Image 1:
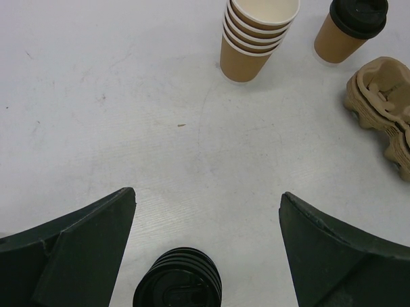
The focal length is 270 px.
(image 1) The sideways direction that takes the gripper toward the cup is right.
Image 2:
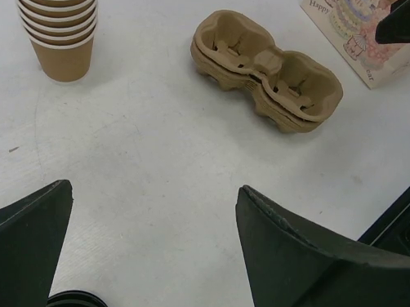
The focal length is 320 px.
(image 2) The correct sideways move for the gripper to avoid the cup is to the right.
